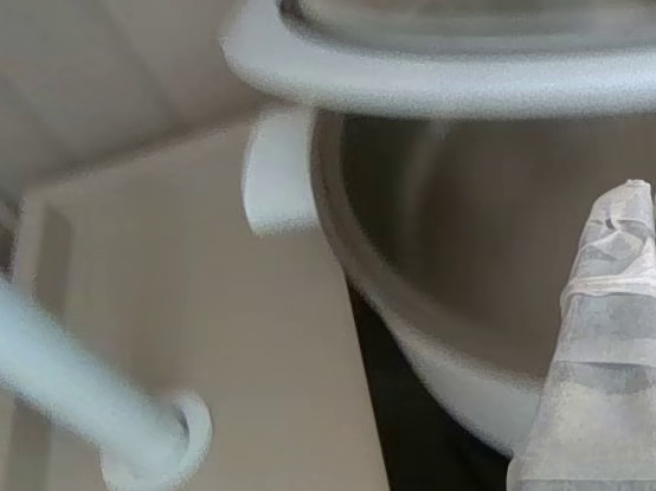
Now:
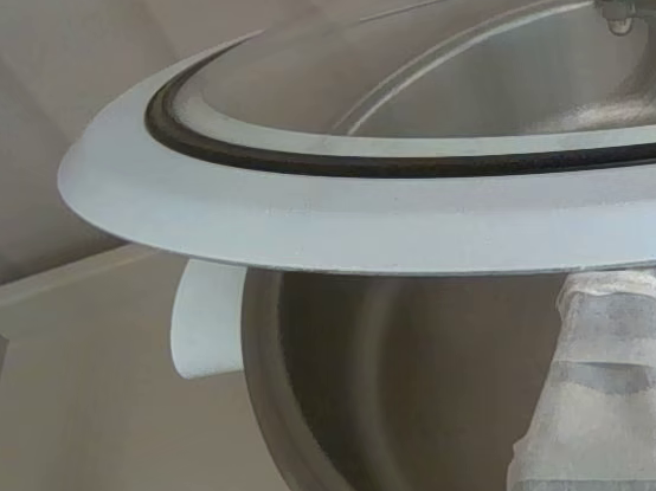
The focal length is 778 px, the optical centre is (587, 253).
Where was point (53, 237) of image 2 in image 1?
[114, 136]
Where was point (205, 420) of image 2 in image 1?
[262, 288]
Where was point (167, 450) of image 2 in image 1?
[229, 312]
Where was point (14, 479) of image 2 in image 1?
[96, 337]
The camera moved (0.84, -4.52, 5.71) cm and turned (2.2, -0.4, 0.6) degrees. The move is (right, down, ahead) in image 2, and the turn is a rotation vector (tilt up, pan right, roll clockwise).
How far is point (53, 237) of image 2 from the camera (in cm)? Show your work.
Same point in image 1: (114, 136)
Lens distortion: small
Corrected for the turn = (114, 136) rotated by (-2.2, 0.4, -0.6) degrees = (123, 172)
Disparity in x = 123 - 53 = 70 px
Pixels from centre = 123 - 587 = -464 px
Depth = (focal length × move right - pixels from centre × move ahead) / disparity = (778 × 0.84 - (-464) × 5.71) / 70 = (653.52 - (-2649.44)) / 70 = 3302.96 / 70 = 47.2 cm
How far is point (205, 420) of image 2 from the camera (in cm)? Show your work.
Same point in image 1: (262, 288)
Lens distortion: small
Corrected for the turn = (262, 288) rotated by (-2.2, 0.4, -0.6) degrees = (268, 321)
Disparity in y = 321 - 420 = -99 px
Pixels from centre = 321 - 253 = 68 px
Depth = (focal length × move down - pixels from centre × move ahead) / disparity = (778 × (-4.52) - 68 × 5.71) / (-99) = (-3516.56 - 388.28) / (-99) = -3904.84 / (-99) = 39.4 cm
